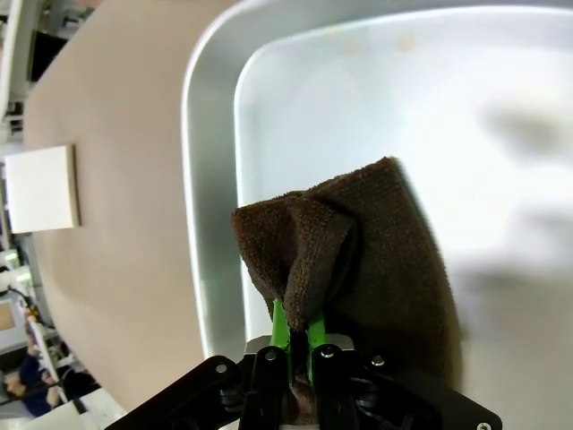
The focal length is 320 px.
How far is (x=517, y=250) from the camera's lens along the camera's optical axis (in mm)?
105

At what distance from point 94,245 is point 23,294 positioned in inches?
75.28

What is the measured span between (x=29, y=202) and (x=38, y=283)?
68.47 inches

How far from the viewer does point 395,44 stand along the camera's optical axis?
0.386 feet

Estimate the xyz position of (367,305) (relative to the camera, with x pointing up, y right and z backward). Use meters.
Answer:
(-0.035, 0.034, -0.131)

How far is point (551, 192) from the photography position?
9.3cm

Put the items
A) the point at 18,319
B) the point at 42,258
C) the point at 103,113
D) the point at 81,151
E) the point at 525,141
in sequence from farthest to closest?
the point at 18,319, the point at 42,258, the point at 81,151, the point at 103,113, the point at 525,141

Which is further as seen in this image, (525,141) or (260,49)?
(260,49)

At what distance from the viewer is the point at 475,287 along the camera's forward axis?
11.7cm

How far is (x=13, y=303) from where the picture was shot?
2002 millimetres

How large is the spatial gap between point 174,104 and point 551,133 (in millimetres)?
221

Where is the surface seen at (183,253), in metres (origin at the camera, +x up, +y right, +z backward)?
(-0.024, -0.076, -0.231)

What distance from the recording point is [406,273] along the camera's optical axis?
125 millimetres

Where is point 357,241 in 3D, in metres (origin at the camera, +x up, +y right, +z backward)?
(-0.008, 0.028, -0.127)

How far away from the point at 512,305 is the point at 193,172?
0.166 m

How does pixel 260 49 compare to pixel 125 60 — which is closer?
pixel 260 49

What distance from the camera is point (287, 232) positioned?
0.127 meters

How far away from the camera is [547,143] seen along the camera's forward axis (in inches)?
3.58

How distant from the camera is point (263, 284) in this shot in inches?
5.24

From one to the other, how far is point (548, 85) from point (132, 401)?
0.553 m

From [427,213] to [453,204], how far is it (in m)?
0.011

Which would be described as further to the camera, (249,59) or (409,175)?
(249,59)

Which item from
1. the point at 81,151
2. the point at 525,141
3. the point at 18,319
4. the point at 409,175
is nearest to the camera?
the point at 525,141
